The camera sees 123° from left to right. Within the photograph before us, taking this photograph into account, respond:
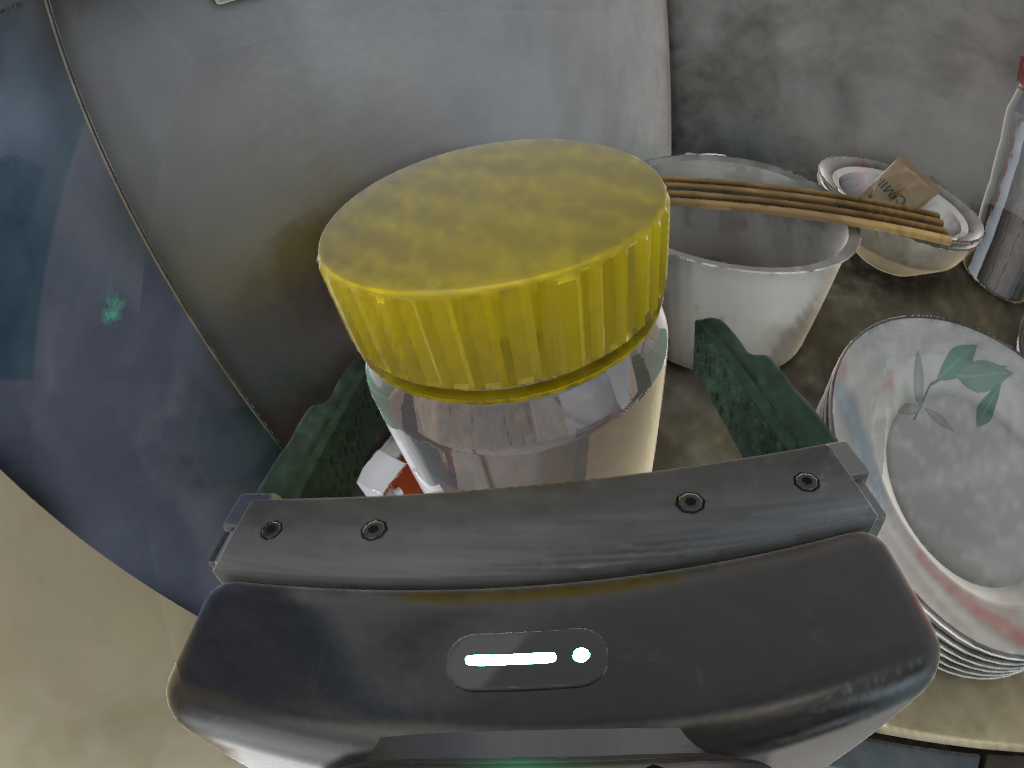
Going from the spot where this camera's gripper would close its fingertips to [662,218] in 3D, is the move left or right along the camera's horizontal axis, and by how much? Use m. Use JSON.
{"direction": "right", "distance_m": 0.026}

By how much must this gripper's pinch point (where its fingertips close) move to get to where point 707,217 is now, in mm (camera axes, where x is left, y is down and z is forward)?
(-145, -123, 173)

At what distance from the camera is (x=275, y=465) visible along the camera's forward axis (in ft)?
0.374

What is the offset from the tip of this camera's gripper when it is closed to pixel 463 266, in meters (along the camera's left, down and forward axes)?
(0.018, -0.015, -0.073)

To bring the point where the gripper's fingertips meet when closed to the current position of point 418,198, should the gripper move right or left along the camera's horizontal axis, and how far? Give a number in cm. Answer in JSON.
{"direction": "left", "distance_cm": 3.3}

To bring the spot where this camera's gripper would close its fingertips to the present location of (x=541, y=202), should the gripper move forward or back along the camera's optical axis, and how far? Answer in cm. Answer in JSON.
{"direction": "back", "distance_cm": 5.7}

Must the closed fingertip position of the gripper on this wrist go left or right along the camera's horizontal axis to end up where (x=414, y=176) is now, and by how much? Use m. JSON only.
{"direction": "left", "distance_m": 0.038}

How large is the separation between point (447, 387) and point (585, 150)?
0.083 metres

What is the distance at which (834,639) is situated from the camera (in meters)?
0.042

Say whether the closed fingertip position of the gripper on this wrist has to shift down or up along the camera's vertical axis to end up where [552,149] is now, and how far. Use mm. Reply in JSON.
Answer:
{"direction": "up", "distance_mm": 64}

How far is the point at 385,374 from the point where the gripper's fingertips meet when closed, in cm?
6.2

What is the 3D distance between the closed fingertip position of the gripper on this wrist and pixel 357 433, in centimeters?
6.4

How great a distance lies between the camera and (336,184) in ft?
0.467

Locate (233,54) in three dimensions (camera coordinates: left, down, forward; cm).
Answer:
(7.6, -9.0, 9.3)

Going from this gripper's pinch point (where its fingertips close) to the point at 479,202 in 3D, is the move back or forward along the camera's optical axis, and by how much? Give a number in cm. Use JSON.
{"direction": "back", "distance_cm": 5.2}

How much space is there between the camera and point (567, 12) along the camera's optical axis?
22.9cm

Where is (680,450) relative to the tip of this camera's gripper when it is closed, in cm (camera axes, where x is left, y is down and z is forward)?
(-8.3, 4.4, 8.3)

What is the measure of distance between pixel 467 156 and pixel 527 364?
0.081m

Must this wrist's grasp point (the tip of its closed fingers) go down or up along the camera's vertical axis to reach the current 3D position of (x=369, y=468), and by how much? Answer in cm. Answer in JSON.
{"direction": "down", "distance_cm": 4.3}

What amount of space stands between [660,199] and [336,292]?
0.077 metres
